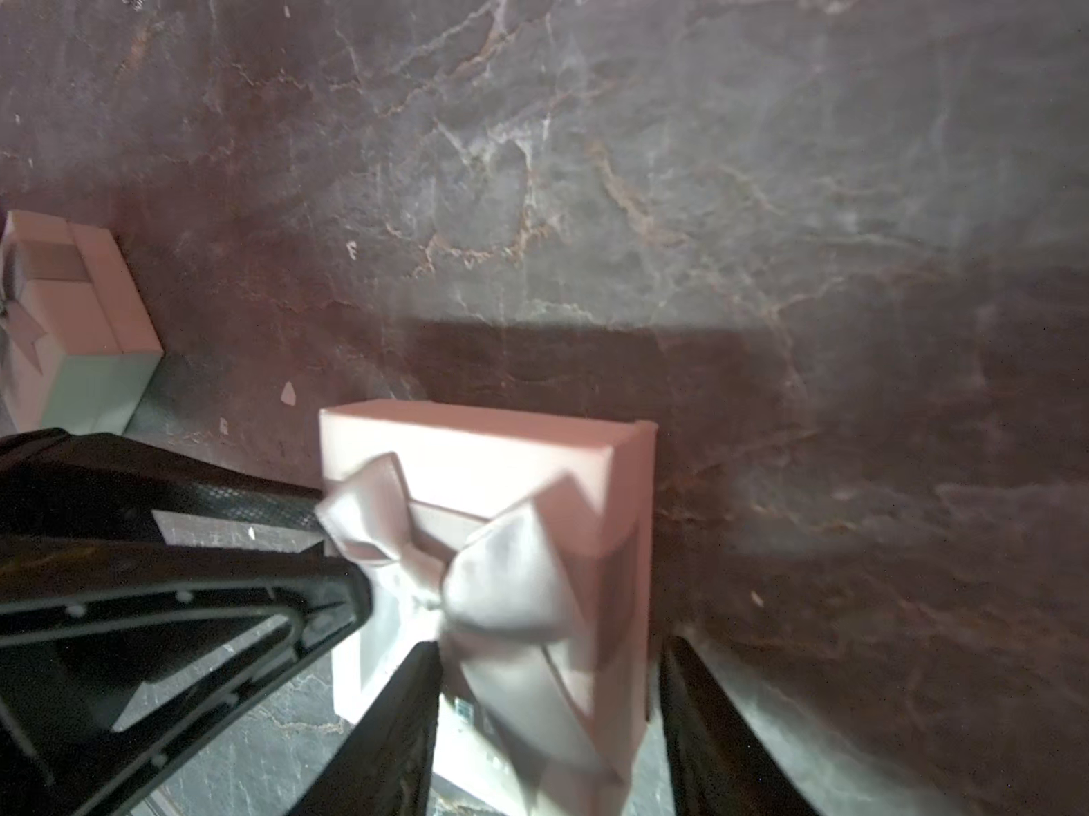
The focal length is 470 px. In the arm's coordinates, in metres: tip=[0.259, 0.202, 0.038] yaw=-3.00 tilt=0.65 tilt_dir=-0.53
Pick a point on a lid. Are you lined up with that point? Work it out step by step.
Lid: pixel (484, 444)
Where the gripper would land if lowered vertically: (545, 671)
Error right in the picture ≈ -0.007 m
Error up in the picture ≈ 0.044 m
Picture right, in the arm's axes = (cos(yaw), sin(yaw)) = (cos(-3.00), sin(-3.00)) = (-0.990, -0.141)
Picture up, in the arm's axes = (-sin(yaw), cos(yaw)) = (0.141, -0.990)
Move = error right × picture right + error up × picture up = -0.007 × (-0.990, -0.141) + 0.044 × (0.141, -0.990) = (0.013, -0.043) m
New position = tip + move = (0.259, 0.202) + (0.013, -0.043) = (0.272, 0.159) m
Distance to move = √(0.013² + (-0.043)²) = 0.045 m
Lined up (within 0.02 m)? 0.045 ≥ 0.02, so no
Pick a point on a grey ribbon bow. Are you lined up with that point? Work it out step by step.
Grey ribbon bow: pixel (498, 574)
Where the gripper would land if lowered vertically: (545, 671)
Error right in the picture ≈ -0.002 m
Error up in the picture ≈ 0.023 m
Picture right, in the arm's axes = (cos(yaw), sin(yaw)) = (cos(-3.00), sin(-3.00)) = (-0.990, -0.141)
Picture up, in the arm's axes = (-sin(yaw), cos(yaw)) = (0.141, -0.990)
Move = error right × picture right + error up × picture up = -0.002 × (-0.990, -0.141) + 0.023 × (0.141, -0.990) = (0.005, -0.022) m
New position = tip + move = (0.259, 0.202) + (0.005, -0.022) = (0.264, 0.180) m
Distance to move = √(0.005² + (-0.022)²) = 0.023 m
Lined up (within 0.02 m)? 0.023 ≥ 0.02, so no
